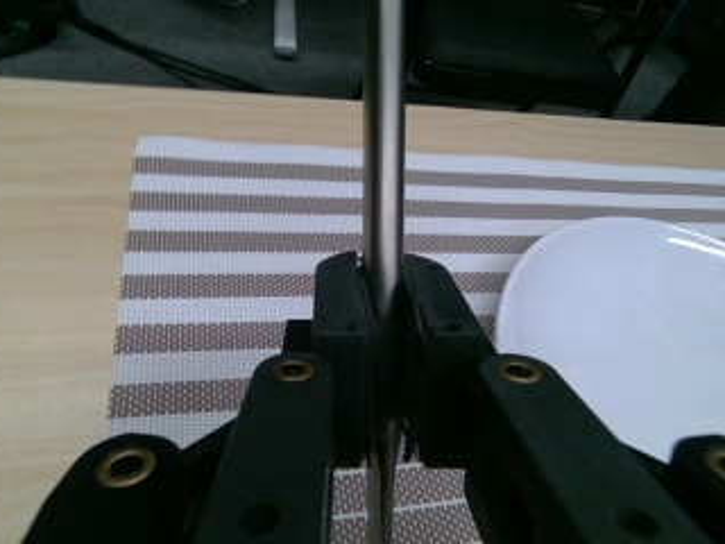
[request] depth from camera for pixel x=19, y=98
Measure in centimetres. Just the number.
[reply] 22.9
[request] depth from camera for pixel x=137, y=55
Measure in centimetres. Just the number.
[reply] 138.0
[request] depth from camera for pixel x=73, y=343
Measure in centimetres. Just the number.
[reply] 16.2
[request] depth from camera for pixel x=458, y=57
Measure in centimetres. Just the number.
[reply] 83.1
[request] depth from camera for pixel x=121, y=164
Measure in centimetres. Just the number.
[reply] 21.7
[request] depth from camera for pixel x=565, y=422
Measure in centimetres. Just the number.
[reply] 6.3
